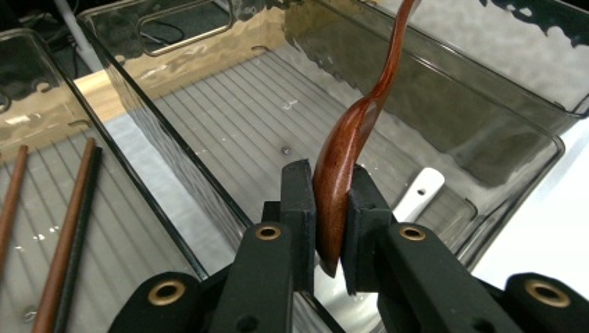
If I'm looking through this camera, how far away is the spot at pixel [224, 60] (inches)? 11.4 in
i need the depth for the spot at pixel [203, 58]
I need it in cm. 27.4 cm
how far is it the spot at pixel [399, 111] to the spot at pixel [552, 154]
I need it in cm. 10.2 cm
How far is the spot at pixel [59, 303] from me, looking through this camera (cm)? 15.9 cm
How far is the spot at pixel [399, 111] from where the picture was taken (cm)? 23.3 cm
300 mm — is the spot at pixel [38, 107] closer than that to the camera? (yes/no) yes
